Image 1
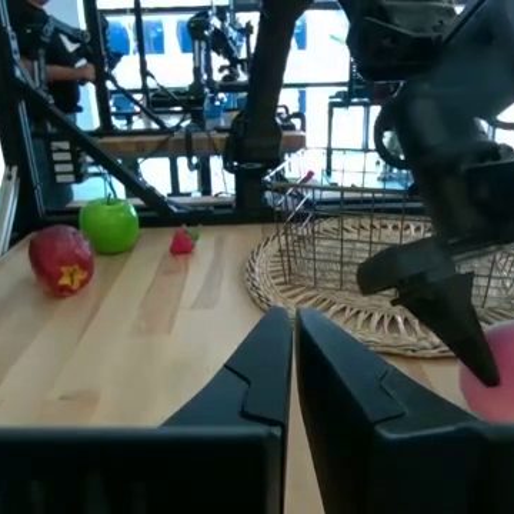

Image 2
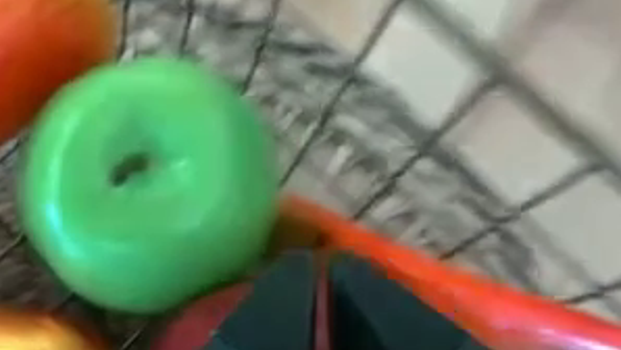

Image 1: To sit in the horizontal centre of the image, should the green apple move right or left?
right
